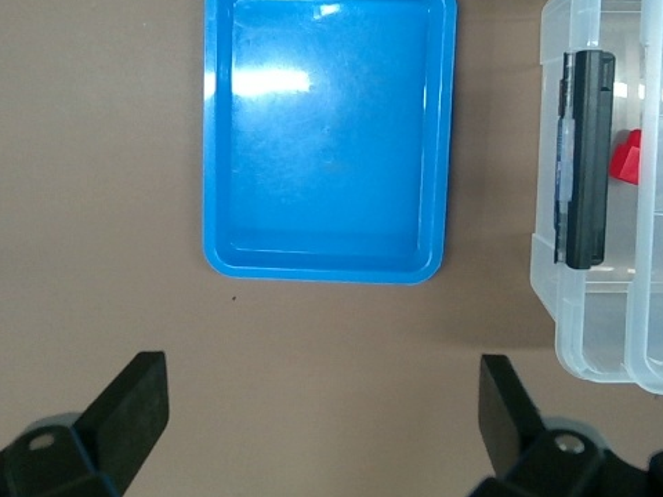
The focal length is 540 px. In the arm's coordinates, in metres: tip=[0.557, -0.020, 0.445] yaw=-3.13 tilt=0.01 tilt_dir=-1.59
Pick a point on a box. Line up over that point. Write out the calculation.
Box: pixel (587, 351)
Where the gripper would land: (348, 208)
Error right in the image ≈ 0.217 m
Error up in the image ≈ -0.117 m
Image right, in the arm's axes = (cos(yaw), sin(yaw)) = (cos(-3.13), sin(-3.13)) = (-1.000, -0.012)
Image up, in the arm's axes = (-sin(yaw), cos(yaw)) = (0.012, -1.000)
Move = error right × image right + error up × image up = 0.217 × (-1.000, -0.012) + (-0.117) × (0.012, -1.000) = (-0.218, 0.114) m
Target = tip + move = (0.557, -0.020) + (-0.218, 0.114) = (0.339, 0.094) m
Distance to move = √((-0.218)² + 0.114²) = 0.246 m
Lined up before the move (within 0.02 m)? 0.246 ≥ 0.02, so no
